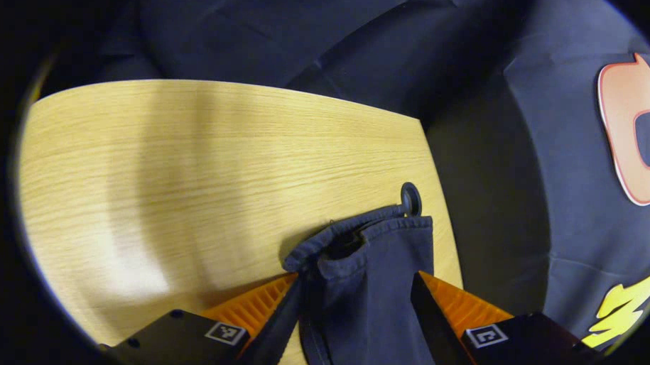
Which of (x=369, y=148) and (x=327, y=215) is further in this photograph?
(x=369, y=148)

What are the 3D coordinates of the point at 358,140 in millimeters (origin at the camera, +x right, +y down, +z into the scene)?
(36, -53, 244)

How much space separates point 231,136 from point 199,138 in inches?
0.91

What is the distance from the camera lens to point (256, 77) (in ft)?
1.501

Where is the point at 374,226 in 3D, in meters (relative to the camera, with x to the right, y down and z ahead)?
(0.042, 0.043, 0.191)

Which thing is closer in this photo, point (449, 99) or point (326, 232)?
point (326, 232)

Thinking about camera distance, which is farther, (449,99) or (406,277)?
(449,99)

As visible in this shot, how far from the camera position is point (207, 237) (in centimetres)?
11.8

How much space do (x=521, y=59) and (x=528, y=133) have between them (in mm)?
148

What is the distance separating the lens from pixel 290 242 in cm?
15.5

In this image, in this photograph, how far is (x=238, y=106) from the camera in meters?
0.154

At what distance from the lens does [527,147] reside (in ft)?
0.791

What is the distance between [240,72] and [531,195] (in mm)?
632

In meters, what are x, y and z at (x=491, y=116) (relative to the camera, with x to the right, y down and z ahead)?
(0.264, -0.127, 0.281)

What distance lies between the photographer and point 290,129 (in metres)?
0.183

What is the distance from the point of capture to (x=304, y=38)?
1.192 feet

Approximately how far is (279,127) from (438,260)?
0.319 metres

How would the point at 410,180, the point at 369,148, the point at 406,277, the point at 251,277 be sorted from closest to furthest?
the point at 251,277
the point at 406,277
the point at 369,148
the point at 410,180

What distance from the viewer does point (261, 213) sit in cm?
14.7

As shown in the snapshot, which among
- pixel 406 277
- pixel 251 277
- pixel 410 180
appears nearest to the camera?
pixel 251 277

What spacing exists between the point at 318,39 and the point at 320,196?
37.7 cm

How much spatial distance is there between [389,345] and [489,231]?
0.290 meters

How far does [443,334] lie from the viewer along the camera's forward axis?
0.071 metres
